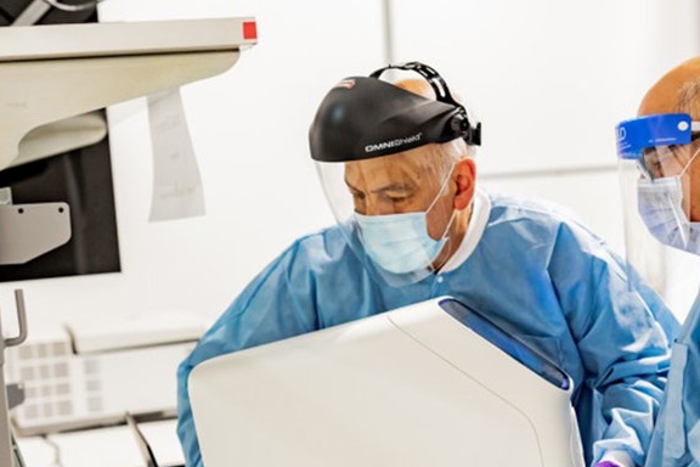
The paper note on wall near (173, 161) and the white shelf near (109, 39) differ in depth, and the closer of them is the white shelf.
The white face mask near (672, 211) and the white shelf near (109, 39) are 68 centimetres apart.
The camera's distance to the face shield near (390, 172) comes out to 222 centimetres.
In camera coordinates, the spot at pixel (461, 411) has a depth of 200 centimetres.
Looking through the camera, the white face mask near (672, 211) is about 203 centimetres away.
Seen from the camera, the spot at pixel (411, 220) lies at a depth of 226 centimetres.
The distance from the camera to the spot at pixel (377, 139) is 218 centimetres.
